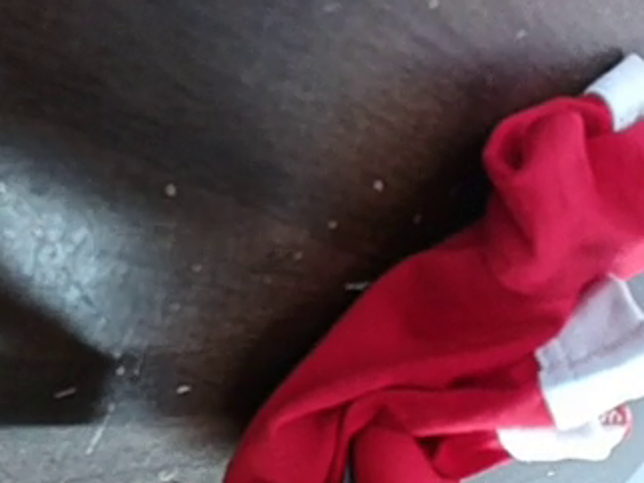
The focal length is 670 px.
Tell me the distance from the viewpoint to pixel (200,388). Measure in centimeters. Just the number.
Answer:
10.9
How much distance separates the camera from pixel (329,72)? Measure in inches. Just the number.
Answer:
3.3
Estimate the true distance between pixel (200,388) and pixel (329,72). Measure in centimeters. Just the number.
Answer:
5.6
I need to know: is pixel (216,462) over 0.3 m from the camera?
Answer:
No
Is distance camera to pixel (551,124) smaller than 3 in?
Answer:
No
